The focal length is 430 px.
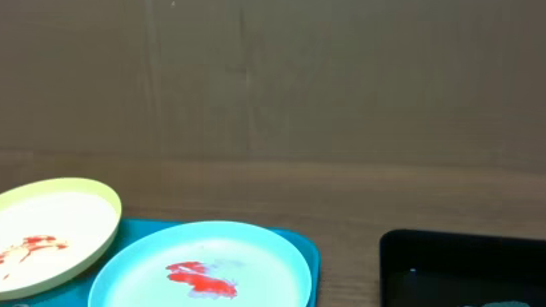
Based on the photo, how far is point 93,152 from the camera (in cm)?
71.6

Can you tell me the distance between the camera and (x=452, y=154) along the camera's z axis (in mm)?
601

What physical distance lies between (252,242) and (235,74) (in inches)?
11.07

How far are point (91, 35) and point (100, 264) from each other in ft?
1.253

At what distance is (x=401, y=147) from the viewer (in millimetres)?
612

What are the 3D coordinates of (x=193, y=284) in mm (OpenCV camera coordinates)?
(-72, 118, 381)

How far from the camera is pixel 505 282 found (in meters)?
0.376

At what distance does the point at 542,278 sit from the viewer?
36.9 centimetres

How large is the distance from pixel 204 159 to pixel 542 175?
462 millimetres

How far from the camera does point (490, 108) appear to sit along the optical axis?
0.572 m

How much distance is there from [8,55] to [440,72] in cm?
65.7

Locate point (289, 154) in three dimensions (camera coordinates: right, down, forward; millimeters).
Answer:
(24, 2, 648)

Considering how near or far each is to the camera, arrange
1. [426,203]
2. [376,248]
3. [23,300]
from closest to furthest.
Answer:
[23,300] < [376,248] < [426,203]

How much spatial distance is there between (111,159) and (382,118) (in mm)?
421

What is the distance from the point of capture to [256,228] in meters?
0.432

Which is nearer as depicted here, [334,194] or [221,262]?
[221,262]

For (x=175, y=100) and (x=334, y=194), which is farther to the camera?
(x=175, y=100)

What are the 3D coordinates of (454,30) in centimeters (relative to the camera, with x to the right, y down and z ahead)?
(22.0, -14.9, 54.8)

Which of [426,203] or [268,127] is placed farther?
[268,127]

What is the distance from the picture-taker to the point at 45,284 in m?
0.366

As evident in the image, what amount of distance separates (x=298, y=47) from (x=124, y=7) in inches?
10.17

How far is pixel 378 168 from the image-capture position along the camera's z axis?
0.611m

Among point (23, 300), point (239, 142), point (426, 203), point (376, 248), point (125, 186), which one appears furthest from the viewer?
point (239, 142)
